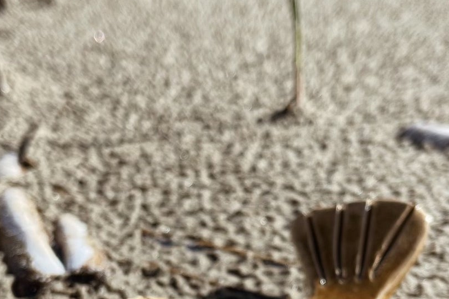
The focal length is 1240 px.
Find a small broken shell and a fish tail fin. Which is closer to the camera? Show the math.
Small broken shell: pixel (25, 238), depth ≈ 32.5 cm
Fish tail fin: pixel (360, 246), depth ≈ 29.0 cm
Comparison: 29.0 < 32.5
Answer: fish tail fin
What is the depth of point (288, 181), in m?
0.36
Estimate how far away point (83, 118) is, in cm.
40.9
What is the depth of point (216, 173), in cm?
36.8
